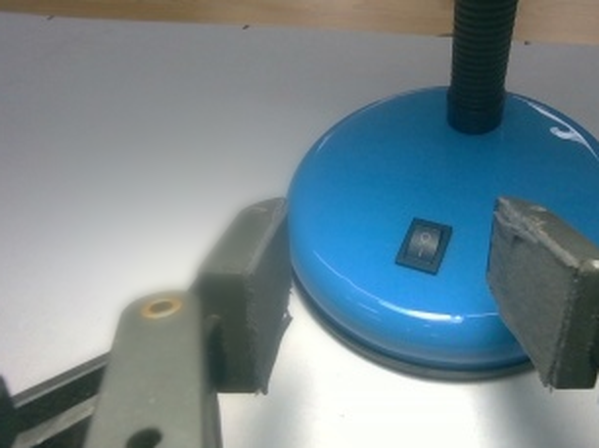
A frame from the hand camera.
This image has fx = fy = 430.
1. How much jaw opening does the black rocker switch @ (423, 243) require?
1.5 cm
